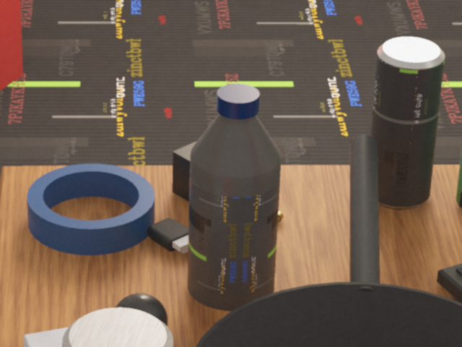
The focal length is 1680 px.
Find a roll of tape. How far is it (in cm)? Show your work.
Position in the image: (90, 231)
Endpoints: (27, 209), (154, 209)
Apparent span = 154 - 27 = 127 px
Physical span ≈ 9.8 cm
Depth = focal length · physical span / apparent span = 1680 · 9.8 / 127 = 129.6 cm
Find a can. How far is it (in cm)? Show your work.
Position in the image: (406, 119)
Endpoints: (397, 209), (412, 38)
Apparent span = √((412 - 397)² + (209 - 38)²) = 172 px
Physical span ≈ 14.0 cm
Depth = focal length · physical span / apparent span = 1680 · 14.0 / 172 = 136.7 cm
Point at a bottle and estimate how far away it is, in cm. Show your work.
Position in the image: (233, 204)
Endpoints: (189, 196), (278, 198)
Apparent span = √((278 - 189)² + (198 - 196)²) = 89 px
Physical span ≈ 6.5 cm
Depth = focal length · physical span / apparent span = 1680 · 6.5 / 89 = 122.7 cm
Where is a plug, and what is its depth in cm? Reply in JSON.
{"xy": [170, 235], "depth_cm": 130.3}
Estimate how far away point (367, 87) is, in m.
3.000
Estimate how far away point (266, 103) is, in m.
2.935
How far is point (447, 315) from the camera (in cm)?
117.6
